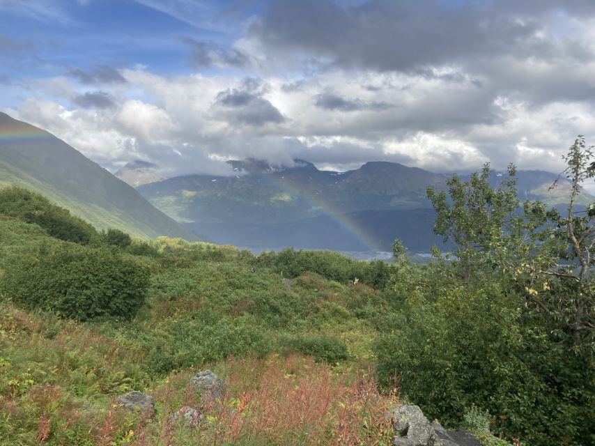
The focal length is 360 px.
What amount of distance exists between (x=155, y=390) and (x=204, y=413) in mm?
4646

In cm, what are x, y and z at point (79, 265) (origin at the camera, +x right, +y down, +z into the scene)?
(-1175, 230, 1916)

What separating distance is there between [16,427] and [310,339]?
47.1ft

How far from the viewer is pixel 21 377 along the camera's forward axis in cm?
827

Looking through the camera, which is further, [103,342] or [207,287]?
[207,287]

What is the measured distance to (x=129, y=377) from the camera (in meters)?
12.4

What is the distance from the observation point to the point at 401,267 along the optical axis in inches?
822

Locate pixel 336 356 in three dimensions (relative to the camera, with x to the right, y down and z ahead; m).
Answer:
(1.97, 6.80, 18.16)

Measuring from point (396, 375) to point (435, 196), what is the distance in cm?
1432

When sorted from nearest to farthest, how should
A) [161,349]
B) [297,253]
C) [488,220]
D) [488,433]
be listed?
[488,433] → [161,349] → [488,220] → [297,253]

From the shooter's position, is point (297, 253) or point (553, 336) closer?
point (553, 336)

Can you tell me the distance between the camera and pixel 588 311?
33.5 feet

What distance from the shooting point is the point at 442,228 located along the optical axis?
21859 mm

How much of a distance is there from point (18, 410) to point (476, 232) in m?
21.4

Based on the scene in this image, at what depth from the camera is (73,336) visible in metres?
13.6

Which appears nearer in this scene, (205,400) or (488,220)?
(205,400)

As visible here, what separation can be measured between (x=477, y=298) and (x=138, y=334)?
1489cm

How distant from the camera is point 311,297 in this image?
116ft

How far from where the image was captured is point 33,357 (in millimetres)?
9820

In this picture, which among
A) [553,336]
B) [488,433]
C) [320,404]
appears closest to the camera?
[320,404]

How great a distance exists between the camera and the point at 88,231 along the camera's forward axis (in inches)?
2100

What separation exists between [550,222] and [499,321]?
595cm

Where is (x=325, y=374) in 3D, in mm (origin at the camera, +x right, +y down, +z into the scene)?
(922, 4949, 11633)
